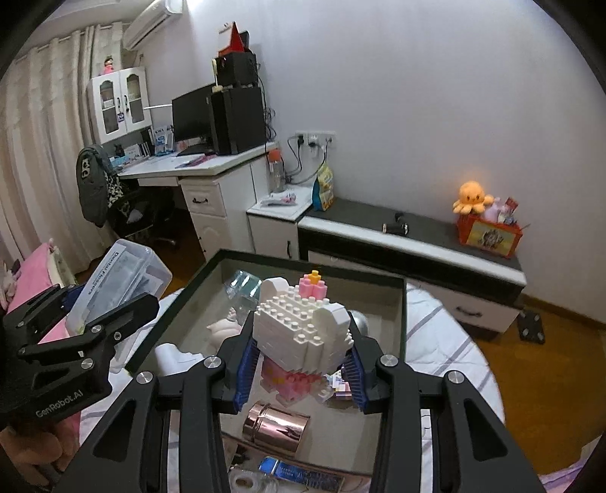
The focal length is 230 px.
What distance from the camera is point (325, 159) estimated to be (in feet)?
4.014

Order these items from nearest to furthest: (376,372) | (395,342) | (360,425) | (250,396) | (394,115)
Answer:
(376,372)
(360,425)
(250,396)
(395,342)
(394,115)

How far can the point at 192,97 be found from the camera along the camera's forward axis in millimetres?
1155

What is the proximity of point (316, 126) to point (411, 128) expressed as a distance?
0.511 metres

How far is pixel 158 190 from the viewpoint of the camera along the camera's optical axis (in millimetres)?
1564

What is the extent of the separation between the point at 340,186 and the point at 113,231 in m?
2.251

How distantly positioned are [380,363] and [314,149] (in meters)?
1.316

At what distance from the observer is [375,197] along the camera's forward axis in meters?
1.225

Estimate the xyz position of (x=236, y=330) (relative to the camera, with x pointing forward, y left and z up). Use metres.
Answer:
(0.253, 0.071, -0.081)

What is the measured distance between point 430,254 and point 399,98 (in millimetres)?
753

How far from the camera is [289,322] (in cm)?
8.2

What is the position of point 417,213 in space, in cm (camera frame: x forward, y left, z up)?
(114.9, -65.3, 25.5)

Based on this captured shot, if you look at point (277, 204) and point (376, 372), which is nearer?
point (376, 372)

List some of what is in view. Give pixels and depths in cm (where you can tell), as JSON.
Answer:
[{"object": "blue packet", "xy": [303, 474]}, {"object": "black tray", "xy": [404, 303], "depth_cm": 25.2}]

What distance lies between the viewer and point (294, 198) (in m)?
1.195

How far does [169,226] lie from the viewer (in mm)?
2025

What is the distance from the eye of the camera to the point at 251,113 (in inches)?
42.16

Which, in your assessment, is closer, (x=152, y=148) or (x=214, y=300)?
(x=214, y=300)
